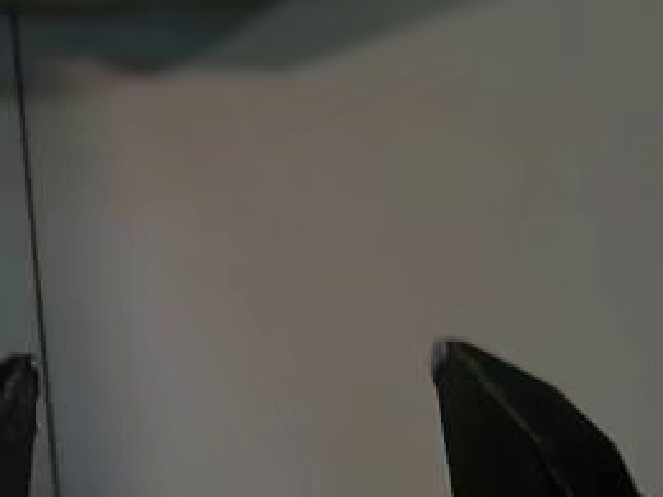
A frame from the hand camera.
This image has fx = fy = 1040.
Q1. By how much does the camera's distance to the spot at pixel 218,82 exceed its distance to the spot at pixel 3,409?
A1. Depth difference is 70.7 cm.

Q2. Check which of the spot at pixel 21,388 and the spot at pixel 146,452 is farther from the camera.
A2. I think the spot at pixel 146,452.

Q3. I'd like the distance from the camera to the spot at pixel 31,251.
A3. Around 71.5 cm.

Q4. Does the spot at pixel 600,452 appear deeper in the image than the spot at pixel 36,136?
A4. no

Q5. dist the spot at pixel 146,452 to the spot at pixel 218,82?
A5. Around 29.0 cm, point to point.

